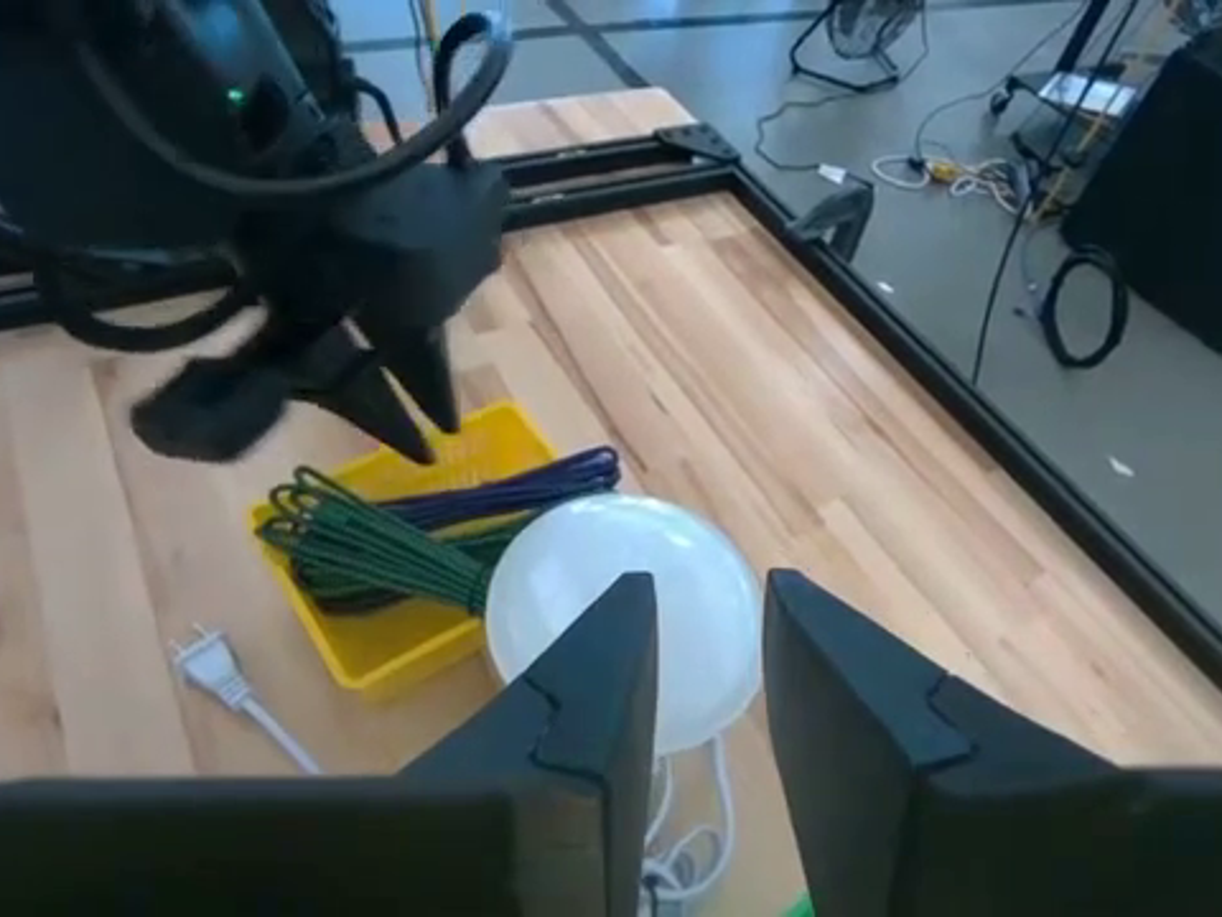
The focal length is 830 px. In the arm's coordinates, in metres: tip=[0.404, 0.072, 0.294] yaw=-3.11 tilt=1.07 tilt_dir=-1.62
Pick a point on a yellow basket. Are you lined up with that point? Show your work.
Yellow basket: at (385, 648)
Going straight down, the gripper lands: below the image
Gap right in the image ≈ -0.098 m
Gap up in the image ≈ 0.141 m
Image right, in the arm's axes = (cos(yaw), sin(yaw)) = (cos(-3.11), sin(-3.11)) = (-1.000, -0.032)
Image up, in the arm's axes = (-sin(yaw), cos(yaw)) = (0.032, -1.000)
Move = gap right · image right + gap up · image up = -0.098 · (-1.000, -0.032) + 0.141 · (0.032, -1.000) = (0.103, -0.138) m
Target = tip + move = (0.404, 0.072) + (0.103, -0.138) = (0.507, -0.066) m
Length of the move = √(0.103² + (-0.138)²) = 0.172 m
Lined up (within 0.02 m)? 0.172 ≥ 0.02, so no
